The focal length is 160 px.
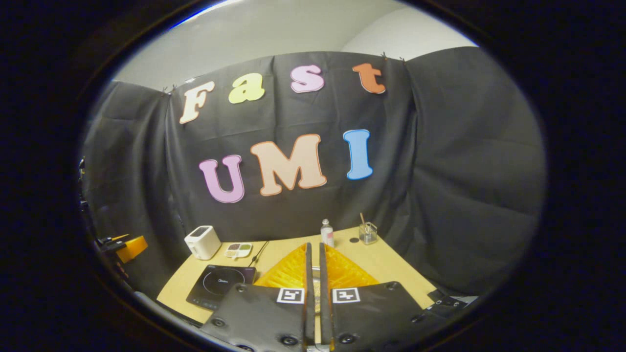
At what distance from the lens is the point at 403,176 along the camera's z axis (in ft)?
3.025

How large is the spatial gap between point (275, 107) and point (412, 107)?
0.888m

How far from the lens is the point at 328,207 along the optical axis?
90.5 cm

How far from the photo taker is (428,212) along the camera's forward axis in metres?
0.825

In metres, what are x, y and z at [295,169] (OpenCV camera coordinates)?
(-0.097, -0.064, 0.821)

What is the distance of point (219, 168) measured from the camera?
0.757 m

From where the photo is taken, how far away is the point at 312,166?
2.733 ft

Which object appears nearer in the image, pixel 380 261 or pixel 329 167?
pixel 380 261

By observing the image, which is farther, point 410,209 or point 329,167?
point 410,209

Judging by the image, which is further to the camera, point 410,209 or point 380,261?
point 410,209

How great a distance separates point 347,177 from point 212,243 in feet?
3.020

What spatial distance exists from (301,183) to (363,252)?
53.0 centimetres

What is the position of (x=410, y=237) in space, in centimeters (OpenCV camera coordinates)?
(77.2, 52.4, 100.7)

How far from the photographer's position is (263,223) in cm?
86.3

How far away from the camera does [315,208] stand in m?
0.894

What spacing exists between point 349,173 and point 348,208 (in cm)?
24.5

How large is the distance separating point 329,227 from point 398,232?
0.653 m

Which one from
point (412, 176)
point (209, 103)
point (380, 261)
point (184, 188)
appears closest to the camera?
point (380, 261)

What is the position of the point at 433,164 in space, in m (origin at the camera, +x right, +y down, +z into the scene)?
(0.739, -0.110, 0.763)

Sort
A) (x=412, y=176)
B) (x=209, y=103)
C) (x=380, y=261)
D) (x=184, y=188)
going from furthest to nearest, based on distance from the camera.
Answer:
1. (x=412, y=176)
2. (x=184, y=188)
3. (x=209, y=103)
4. (x=380, y=261)

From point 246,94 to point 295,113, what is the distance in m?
0.313

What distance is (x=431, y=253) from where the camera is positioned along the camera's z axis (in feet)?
2.538

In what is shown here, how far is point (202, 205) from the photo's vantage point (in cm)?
78.4
